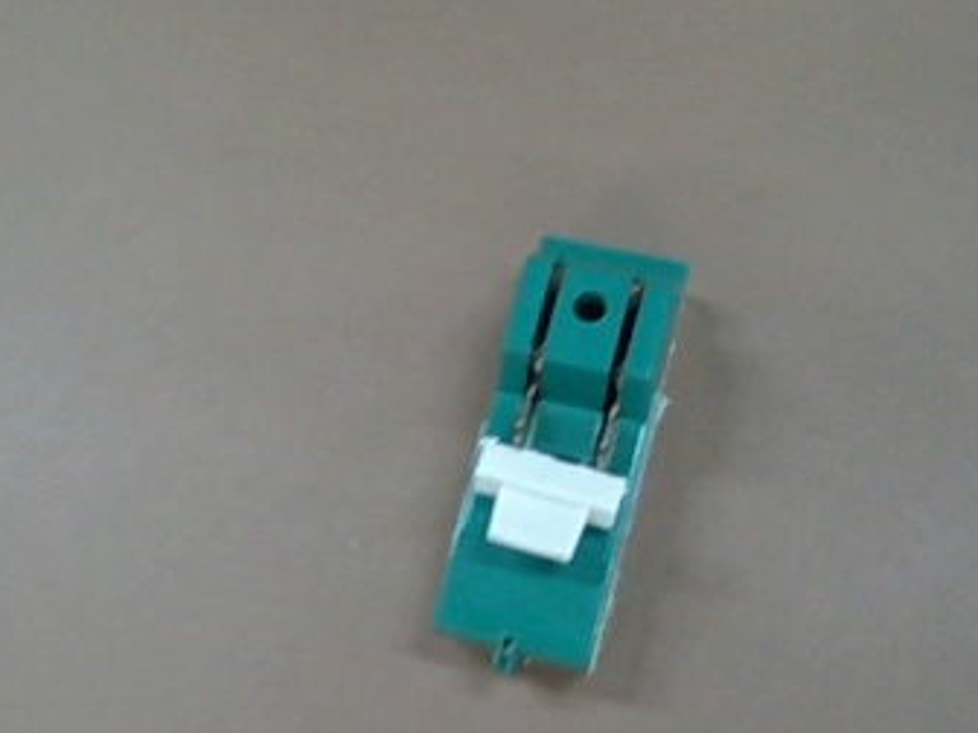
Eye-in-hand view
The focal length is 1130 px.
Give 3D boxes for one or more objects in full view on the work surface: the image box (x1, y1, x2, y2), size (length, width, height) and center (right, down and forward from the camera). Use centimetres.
- teal plastic device: [434, 239, 690, 672]; [11.3, 4.5, 4.7]; [2.0, 2.8, 31.3] cm

